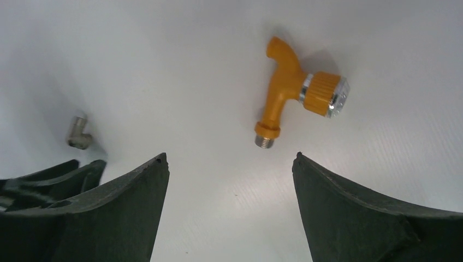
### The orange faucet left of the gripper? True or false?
False

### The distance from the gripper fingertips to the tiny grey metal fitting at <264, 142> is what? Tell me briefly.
0.104 metres in a straight line.

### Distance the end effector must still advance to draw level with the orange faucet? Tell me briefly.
About 0.074 metres along the axis.

